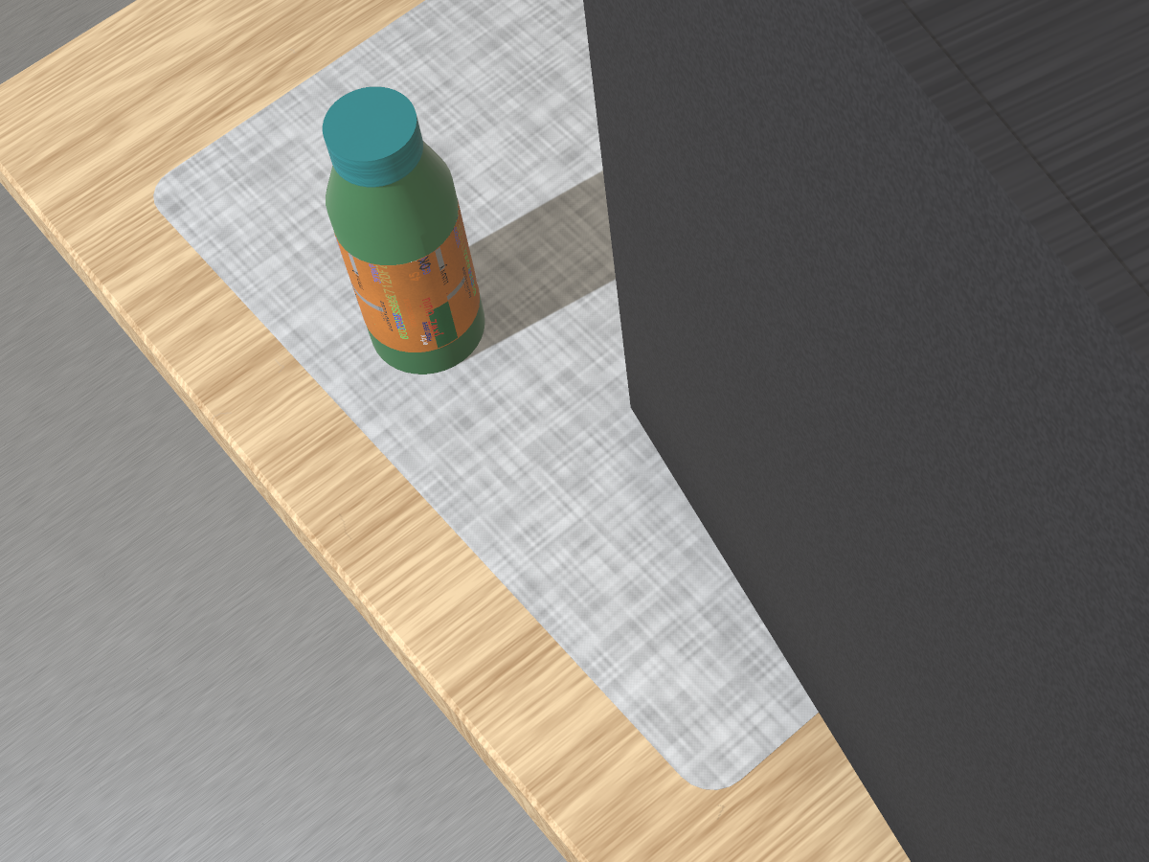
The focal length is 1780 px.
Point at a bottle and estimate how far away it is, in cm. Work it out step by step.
Pixel: (400, 234)
Endpoints: (340, 249), (459, 211)
Apparent size = √((459 − 340)² + (249 − 211)²) = 125 px
Physical size ≈ 4.2 cm
Distance from the camera = focal length × physical size ÷ apparent size = 1780 × 4.2 ÷ 125 = 59.8 cm
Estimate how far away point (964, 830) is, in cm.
46.9
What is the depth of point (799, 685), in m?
0.57
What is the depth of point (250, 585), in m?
1.64
